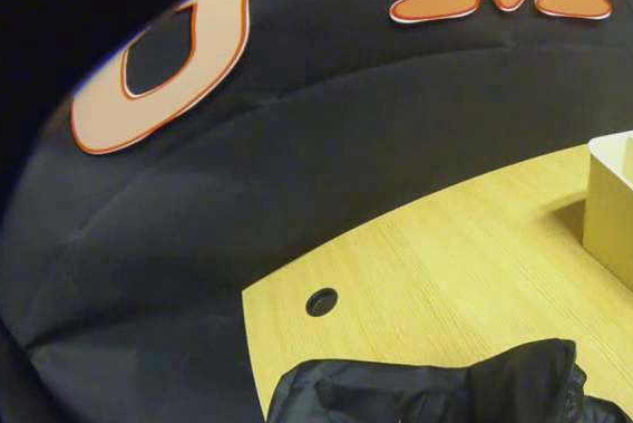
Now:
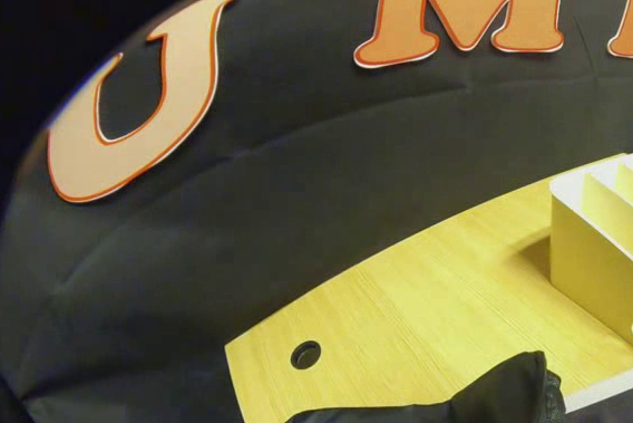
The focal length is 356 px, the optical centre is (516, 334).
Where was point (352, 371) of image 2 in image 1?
[367, 320]
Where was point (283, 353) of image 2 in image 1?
[299, 299]
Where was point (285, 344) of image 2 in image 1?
[303, 290]
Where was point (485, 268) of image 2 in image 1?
[515, 226]
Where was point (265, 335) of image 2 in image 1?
[283, 281]
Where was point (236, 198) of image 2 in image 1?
[262, 144]
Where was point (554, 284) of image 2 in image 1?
[586, 248]
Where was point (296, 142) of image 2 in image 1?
[327, 90]
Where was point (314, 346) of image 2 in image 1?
[332, 294]
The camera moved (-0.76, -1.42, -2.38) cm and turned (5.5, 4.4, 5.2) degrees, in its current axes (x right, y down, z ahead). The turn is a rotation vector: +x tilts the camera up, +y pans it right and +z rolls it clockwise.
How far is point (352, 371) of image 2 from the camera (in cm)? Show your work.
Same point in image 1: (367, 320)
Lens distortion: too large to triangulate
Depth ≈ 48.5 cm
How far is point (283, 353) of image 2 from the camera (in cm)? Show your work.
Same point in image 1: (299, 299)
Lens distortion: too large to triangulate
Depth ≈ 50.4 cm
